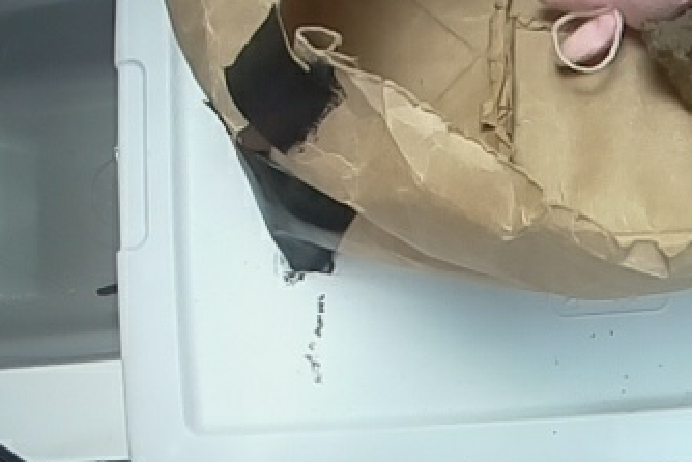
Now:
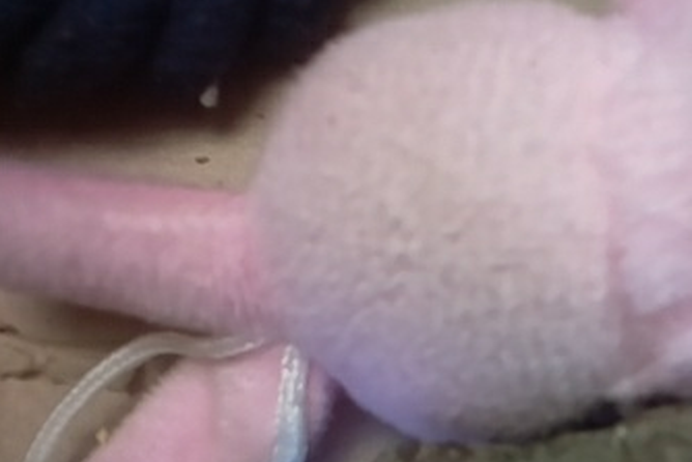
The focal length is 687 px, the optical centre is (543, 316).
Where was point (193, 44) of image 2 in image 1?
out of view
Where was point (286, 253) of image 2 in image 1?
out of view
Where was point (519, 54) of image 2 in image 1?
out of view
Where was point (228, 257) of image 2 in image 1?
out of view
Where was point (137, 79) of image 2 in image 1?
out of view
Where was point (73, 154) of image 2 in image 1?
out of view
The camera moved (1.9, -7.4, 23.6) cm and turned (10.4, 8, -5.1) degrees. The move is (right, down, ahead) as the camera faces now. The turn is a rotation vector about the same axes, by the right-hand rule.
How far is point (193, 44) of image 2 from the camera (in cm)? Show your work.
In image 1: out of view, so can't triangulate
Estimated depth ≈ 6.5 cm
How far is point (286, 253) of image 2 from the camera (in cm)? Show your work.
In image 1: out of view, so can't triangulate
Estimated depth ≈ 4.6 cm
